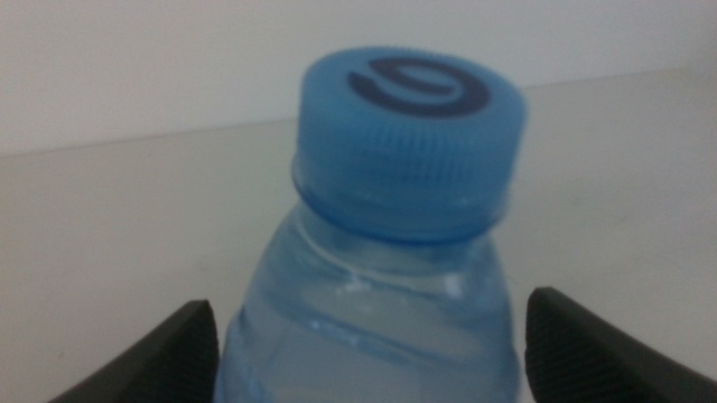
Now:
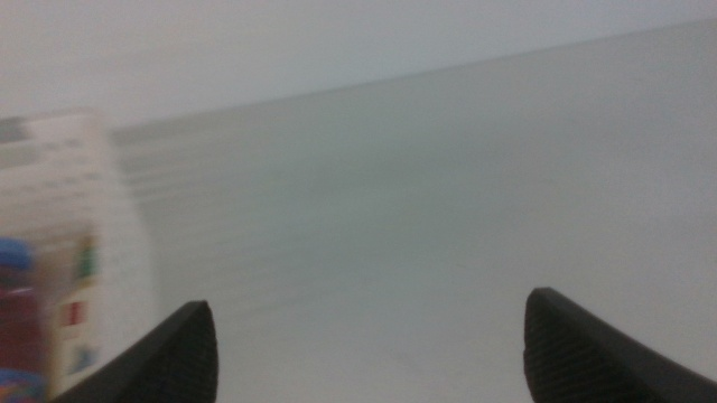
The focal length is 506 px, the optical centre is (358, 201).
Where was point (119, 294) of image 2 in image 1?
out of view
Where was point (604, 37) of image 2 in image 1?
[519, 81]
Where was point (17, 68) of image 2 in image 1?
out of view
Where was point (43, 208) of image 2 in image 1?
out of view
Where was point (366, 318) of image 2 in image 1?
out of view
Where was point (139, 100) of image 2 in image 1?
out of view
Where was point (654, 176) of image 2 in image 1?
[641, 250]
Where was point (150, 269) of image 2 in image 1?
out of view
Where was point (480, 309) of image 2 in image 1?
out of view
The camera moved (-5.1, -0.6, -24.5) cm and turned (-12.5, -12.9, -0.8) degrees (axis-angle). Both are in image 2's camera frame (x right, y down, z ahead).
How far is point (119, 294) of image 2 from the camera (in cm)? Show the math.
In image 1: out of view, so can't triangulate
Depth: about 34.3 cm
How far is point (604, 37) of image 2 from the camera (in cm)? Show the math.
In image 1: (519, 81)
Lens distortion: small
Corrected for the turn = (519, 81) rotated by (12.5, 12.9, 0.8) degrees = (681, -63)
Disparity in y = -63 - 37 = -100 px
Pixels from centre = -63 - 201 = -264 px
Depth = (focal length * move down - pixels from centre * move ahead) / disparity = (506 * (-0.6) - (-264) * (-24.5)) / (-100) = (-303.6 - 6468) / (-100) = -6771.6 / (-100) = 67.7 cm
